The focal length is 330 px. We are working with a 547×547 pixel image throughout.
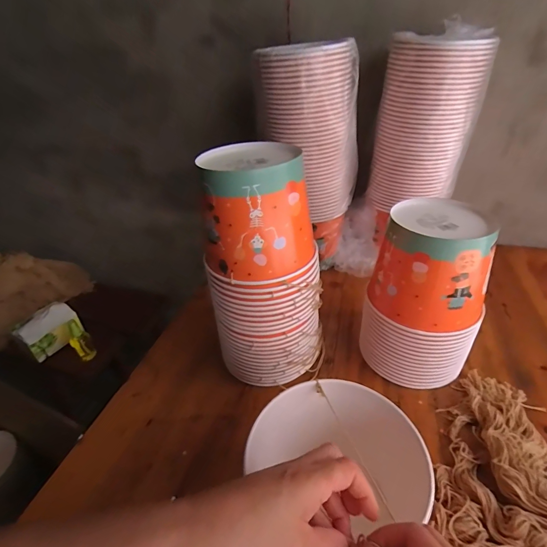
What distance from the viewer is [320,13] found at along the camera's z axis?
26.21 inches

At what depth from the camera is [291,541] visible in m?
0.212

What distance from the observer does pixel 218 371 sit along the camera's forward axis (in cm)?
54.6

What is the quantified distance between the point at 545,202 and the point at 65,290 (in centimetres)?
131.5

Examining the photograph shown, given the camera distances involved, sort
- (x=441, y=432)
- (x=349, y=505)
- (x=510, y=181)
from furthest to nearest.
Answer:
(x=510, y=181) → (x=441, y=432) → (x=349, y=505)

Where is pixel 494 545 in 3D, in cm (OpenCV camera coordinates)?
(21.3, 26.2, 31.5)

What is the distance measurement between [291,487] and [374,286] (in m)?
0.326

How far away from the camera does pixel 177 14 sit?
80.1cm

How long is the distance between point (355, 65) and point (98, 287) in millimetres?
1018

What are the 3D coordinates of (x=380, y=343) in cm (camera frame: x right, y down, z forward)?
(16.0, 10.5, 49.5)

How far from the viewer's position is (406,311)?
441 millimetres

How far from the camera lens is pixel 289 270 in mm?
417

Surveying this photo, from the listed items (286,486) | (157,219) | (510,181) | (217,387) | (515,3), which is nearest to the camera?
(286,486)

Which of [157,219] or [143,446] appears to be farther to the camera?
[157,219]

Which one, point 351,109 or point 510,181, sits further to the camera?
point 510,181

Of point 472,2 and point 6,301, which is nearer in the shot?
point 472,2

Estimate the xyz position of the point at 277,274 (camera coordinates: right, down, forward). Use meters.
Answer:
(0.005, 0.002, 0.411)

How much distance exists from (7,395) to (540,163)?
130.1cm

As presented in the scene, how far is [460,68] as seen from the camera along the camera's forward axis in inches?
21.05

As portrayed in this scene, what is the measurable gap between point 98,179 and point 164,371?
0.803 meters

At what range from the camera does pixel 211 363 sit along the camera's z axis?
55.6cm

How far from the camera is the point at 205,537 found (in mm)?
202

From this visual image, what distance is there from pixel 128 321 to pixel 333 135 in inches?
39.27
